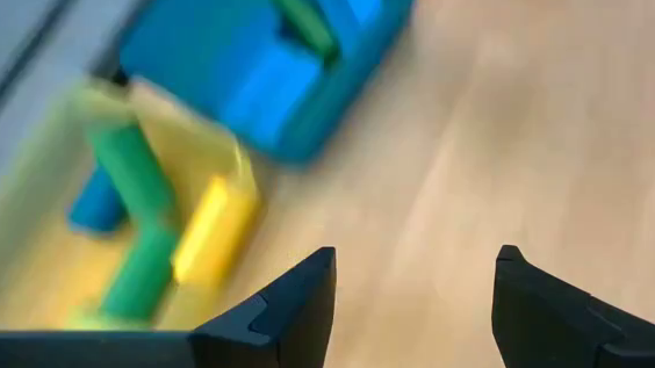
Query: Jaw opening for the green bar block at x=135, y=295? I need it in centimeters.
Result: 2.8 cm
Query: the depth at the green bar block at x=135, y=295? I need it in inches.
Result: 8.7 in
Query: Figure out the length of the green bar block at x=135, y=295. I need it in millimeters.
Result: 57 mm
